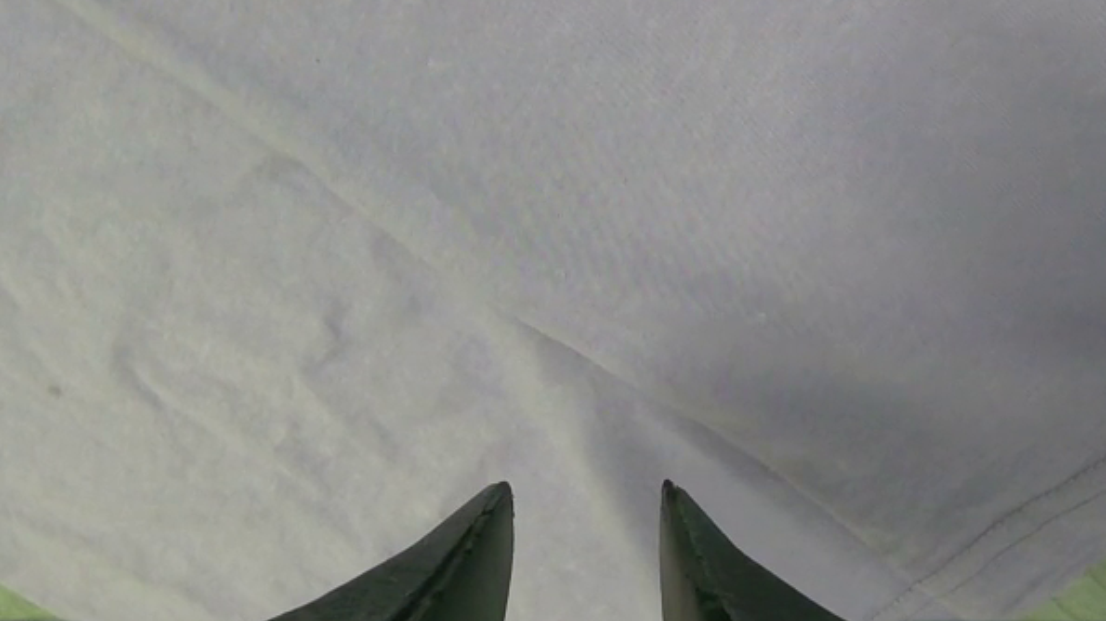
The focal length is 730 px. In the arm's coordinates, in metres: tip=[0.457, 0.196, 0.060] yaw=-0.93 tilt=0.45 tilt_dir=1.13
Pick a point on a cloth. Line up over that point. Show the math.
Cloth: at (815, 246)
Going straight down, the gripper lands at: (626, 407)
Gap right in the picture: about 0.041 m
Gap up in the picture: about 0.045 m
Picture right, in the arm's axes = (cos(yaw), sin(yaw)) = (cos(-0.93), sin(-0.93)) = (0.598, -0.802)
Picture up, in the arm's axes = (-sin(yaw), cos(yaw)) = (0.802, 0.598)
Move = gap right * picture right + gap up * picture up = 0.041 * (0.598, -0.802) + 0.045 * (0.802, 0.598) = (0.061, -0.006) m
Goal = tip + move = (0.457, 0.196) + (0.061, -0.006) = (0.518, 0.190) m
Distance to move = sqrt(0.061^2 + (-0.006)^2) = 0.061 m
Lined up before the move (within 0.02 m)? 0.061 >= 0.02, so no
